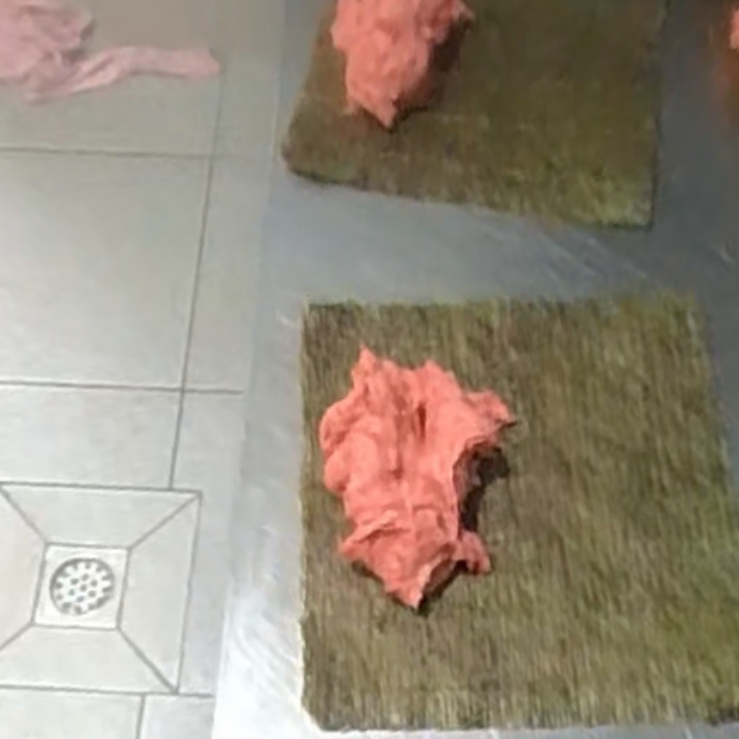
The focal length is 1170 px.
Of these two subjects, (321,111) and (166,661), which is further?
(166,661)

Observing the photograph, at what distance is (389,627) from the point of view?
1.541ft

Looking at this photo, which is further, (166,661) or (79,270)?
(79,270)

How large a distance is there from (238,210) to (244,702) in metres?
1.23

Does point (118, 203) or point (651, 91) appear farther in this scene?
point (118, 203)

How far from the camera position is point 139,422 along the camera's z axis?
4.803 feet

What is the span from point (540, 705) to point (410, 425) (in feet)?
0.41

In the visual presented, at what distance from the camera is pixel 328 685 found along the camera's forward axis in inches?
17.88

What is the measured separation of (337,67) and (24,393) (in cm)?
98.2

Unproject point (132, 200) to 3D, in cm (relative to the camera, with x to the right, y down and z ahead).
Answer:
(-34.2, -24.2, 169.5)

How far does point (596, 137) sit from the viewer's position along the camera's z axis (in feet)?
2.02

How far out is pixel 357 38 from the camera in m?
0.63

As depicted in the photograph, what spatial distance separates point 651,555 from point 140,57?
1.44 metres

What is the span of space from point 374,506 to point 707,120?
0.965 feet

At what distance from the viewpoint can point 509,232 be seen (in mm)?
587

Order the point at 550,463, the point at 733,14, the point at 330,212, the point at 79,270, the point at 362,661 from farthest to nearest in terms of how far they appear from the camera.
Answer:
the point at 79,270, the point at 733,14, the point at 330,212, the point at 550,463, the point at 362,661

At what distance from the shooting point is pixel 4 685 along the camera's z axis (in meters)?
1.29

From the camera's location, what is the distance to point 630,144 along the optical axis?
0.61 m

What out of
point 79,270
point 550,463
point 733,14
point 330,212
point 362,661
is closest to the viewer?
point 362,661

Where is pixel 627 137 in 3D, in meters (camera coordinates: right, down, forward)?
(0.133, -0.120, 0.614)

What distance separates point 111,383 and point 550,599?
3.671 ft

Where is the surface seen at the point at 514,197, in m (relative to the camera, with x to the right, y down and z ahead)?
(0.073, -0.086, 0.595)

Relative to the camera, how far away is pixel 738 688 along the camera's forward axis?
0.45 metres
